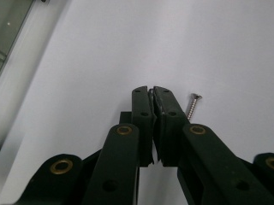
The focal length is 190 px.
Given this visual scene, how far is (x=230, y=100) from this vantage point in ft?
0.384

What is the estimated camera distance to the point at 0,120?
113 millimetres

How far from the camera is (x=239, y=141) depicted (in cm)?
11.2

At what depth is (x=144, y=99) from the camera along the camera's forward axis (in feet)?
0.299

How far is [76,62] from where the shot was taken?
0.121 metres

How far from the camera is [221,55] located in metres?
0.123

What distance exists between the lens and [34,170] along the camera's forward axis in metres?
0.108

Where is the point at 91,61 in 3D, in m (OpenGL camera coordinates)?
(-0.029, 0.027, -0.121)

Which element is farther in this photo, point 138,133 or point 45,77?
point 45,77

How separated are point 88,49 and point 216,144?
98 mm

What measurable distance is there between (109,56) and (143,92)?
0.041 metres

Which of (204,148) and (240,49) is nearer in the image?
(204,148)

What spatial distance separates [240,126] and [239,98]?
1.8cm

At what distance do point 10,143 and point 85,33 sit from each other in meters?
0.083

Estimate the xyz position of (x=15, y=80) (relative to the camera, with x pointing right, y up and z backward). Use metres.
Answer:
(-0.078, 0.014, -0.118)

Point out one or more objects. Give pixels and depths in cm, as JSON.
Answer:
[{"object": "screw", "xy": [191, 104], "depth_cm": 11.5}]

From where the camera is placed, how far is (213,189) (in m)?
0.049
